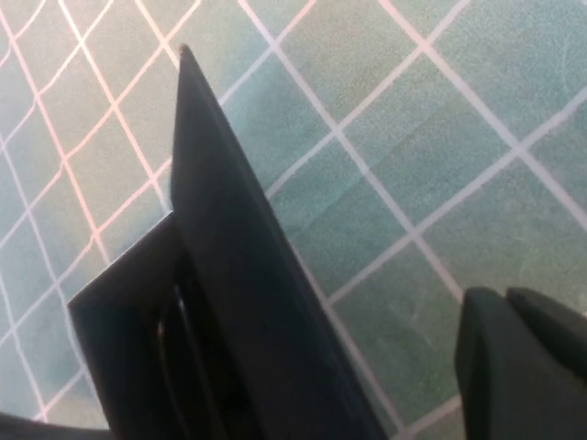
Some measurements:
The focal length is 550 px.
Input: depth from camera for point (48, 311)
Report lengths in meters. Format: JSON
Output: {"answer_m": 0.286}
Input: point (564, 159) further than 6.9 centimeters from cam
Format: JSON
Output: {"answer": true}
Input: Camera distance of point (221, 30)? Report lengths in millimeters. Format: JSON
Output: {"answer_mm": 248}
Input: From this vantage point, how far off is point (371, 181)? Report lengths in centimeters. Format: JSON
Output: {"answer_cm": 19.4}
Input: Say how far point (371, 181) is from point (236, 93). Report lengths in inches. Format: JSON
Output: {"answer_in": 3.1}
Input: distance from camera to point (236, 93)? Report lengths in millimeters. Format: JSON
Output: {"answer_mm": 237}
